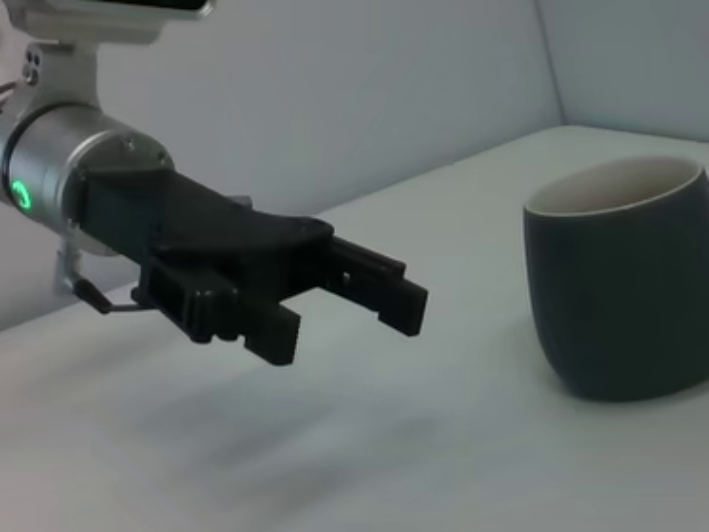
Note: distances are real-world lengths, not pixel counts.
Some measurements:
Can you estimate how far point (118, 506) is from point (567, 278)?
227 millimetres.
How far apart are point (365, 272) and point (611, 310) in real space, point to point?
104 millimetres.
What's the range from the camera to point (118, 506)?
536 millimetres.
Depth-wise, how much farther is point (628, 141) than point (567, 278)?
403 millimetres.
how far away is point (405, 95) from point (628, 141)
188 millimetres.
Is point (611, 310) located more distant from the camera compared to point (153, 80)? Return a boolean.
False
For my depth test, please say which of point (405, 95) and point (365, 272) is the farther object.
Point (405, 95).
